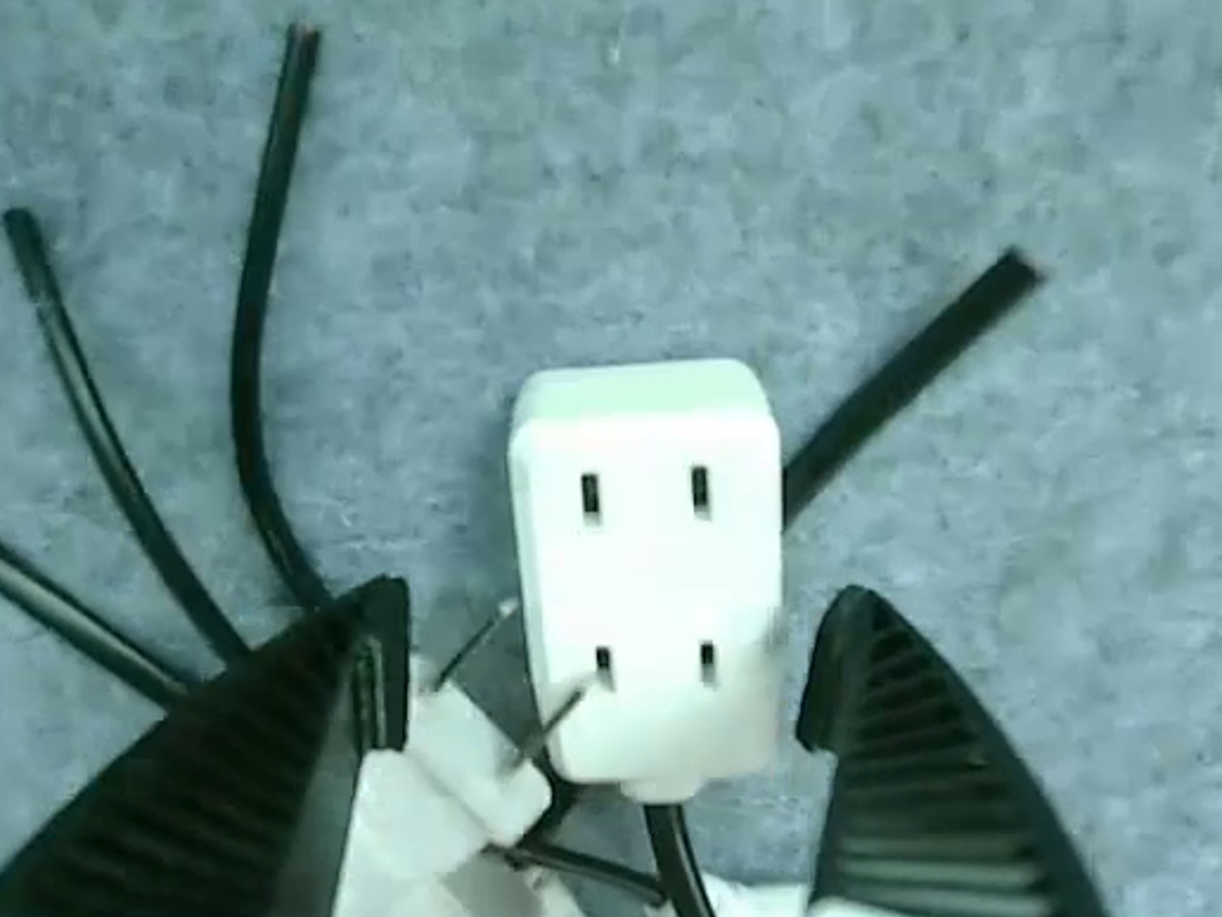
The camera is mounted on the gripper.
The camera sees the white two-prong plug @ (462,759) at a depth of 14.7 cm.
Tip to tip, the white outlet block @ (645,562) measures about 5.8 cm.
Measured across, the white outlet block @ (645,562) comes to 3.2 cm.
